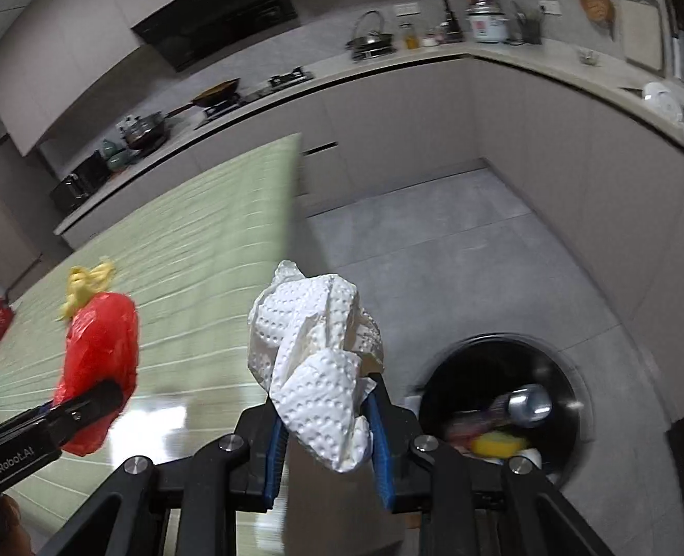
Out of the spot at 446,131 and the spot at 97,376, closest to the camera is the spot at 97,376.
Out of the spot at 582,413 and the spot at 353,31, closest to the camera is the spot at 582,413.
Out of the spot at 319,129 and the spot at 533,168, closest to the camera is the spot at 533,168.
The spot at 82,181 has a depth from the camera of 1.7 metres.
